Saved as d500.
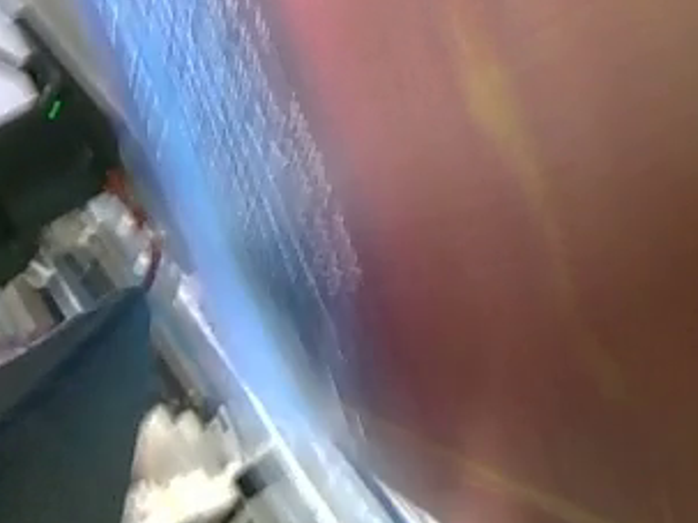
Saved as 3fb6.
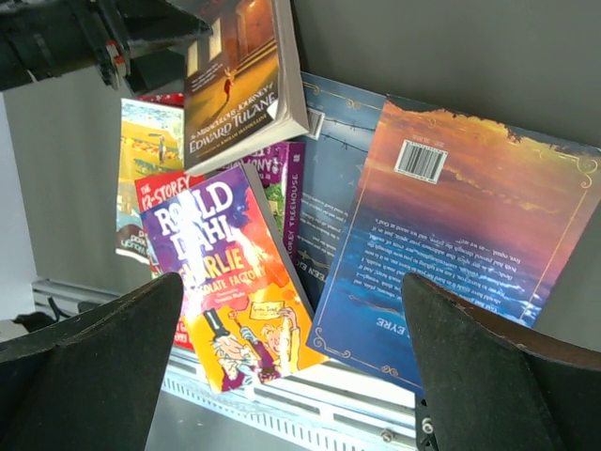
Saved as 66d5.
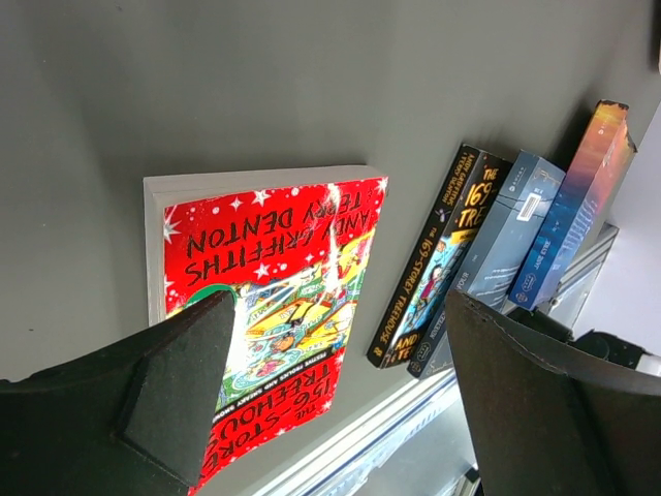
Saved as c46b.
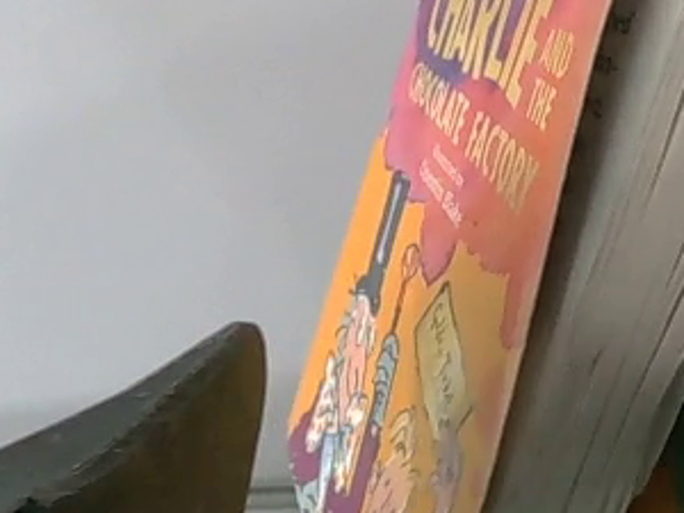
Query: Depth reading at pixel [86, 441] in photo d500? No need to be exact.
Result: About 11 centimetres from the camera.
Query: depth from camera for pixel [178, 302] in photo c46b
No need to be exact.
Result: About 67 centimetres from the camera.
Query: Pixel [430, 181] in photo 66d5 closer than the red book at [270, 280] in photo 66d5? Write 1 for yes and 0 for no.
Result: 0
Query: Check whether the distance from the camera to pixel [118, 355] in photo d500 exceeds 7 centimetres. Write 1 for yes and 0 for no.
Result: 1
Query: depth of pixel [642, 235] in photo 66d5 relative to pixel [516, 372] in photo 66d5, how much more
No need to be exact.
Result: 62 centimetres.
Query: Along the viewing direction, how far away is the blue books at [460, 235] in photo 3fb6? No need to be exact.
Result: 26 centimetres, roughly.
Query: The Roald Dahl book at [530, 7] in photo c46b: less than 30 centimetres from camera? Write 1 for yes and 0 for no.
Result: 1
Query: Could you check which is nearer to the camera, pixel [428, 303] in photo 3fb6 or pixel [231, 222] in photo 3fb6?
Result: Pixel [428, 303] in photo 3fb6 sits closer.
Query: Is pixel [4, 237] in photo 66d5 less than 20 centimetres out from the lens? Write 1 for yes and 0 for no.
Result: 1
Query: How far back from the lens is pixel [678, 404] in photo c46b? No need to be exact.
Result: Approximately 12 centimetres.
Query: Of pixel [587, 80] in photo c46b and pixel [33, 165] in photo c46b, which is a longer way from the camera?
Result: Pixel [33, 165] in photo c46b lies farther out.
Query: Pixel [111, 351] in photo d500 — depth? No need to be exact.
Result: Looks like 12 centimetres.
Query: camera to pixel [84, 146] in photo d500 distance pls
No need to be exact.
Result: 47 centimetres.
